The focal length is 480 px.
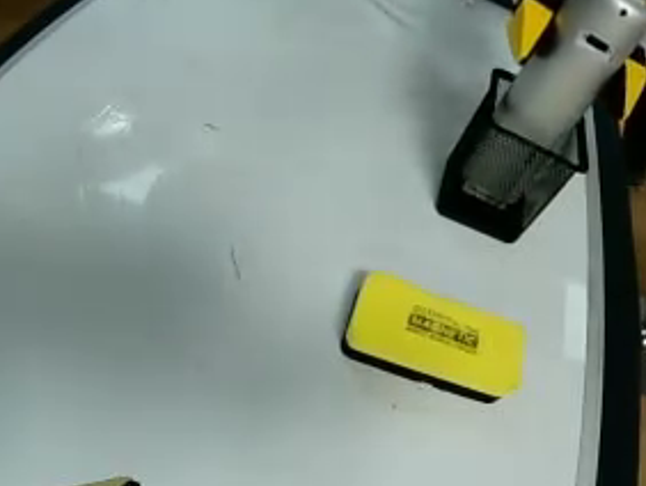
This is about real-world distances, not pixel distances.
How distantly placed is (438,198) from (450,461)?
0.199 meters

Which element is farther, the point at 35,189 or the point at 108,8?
the point at 108,8

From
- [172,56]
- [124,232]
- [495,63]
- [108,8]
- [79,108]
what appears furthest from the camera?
[495,63]

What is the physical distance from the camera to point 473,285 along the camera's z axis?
333 mm

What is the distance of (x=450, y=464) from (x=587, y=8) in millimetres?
278

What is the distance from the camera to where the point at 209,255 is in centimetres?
30.9

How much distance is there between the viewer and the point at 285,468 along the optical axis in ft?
0.800

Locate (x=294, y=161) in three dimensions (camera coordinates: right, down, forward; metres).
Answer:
(-0.023, -0.062, 0.365)

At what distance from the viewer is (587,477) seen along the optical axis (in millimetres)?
262

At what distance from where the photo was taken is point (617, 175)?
17.71 inches

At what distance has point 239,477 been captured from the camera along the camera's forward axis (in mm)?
237

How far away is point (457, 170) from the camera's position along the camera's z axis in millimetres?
360

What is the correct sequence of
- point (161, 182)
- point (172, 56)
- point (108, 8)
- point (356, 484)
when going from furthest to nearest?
point (108, 8), point (172, 56), point (161, 182), point (356, 484)

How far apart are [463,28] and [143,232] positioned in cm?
45.4

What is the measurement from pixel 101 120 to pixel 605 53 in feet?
1.188

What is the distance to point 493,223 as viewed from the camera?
14.17 inches

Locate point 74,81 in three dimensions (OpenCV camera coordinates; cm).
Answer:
(-22.8, -14.5, 37.6)

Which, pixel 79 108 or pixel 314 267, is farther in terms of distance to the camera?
pixel 79 108

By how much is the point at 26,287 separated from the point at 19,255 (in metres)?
0.026

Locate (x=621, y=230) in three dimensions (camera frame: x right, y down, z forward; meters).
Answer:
(0.285, -0.017, 0.402)

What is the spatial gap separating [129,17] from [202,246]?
0.971 ft

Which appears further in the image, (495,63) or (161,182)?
(495,63)

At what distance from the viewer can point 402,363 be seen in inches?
10.36
